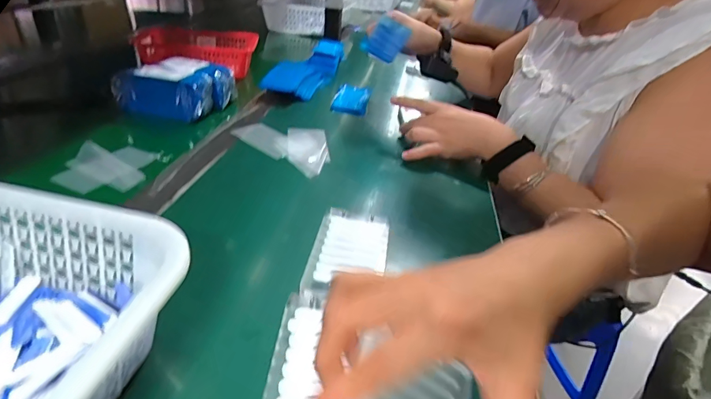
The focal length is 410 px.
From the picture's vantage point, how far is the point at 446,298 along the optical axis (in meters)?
0.199

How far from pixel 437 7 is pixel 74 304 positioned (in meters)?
1.749

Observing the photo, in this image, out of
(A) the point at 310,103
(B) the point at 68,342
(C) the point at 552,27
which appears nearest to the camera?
(B) the point at 68,342

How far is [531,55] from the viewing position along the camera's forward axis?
0.651 metres

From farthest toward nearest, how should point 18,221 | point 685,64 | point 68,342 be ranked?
point 685,64
point 18,221
point 68,342

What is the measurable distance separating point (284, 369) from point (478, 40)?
1074mm

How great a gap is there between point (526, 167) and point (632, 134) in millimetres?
121

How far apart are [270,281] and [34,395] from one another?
11.87 inches

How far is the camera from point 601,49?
50.4cm

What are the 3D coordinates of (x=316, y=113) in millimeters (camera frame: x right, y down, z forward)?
(-69, -153, 727)

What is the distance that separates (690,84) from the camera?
43.5cm

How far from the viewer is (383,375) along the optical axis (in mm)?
187

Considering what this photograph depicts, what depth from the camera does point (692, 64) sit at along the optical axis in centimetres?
41.9

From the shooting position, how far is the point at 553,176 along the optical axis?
495 millimetres

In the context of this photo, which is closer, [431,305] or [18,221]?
[431,305]

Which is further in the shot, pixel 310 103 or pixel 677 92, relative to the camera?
pixel 310 103

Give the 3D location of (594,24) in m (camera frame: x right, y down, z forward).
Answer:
(0.303, -0.221, 0.517)

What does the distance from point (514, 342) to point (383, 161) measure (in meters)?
0.389

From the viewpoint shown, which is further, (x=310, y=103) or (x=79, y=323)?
(x=310, y=103)

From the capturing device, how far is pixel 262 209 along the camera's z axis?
1.719ft

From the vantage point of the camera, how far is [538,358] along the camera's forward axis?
20.3cm

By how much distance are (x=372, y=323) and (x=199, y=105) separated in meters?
0.504

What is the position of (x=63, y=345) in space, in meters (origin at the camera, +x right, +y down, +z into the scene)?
(-0.170, 0.085, 0.238)
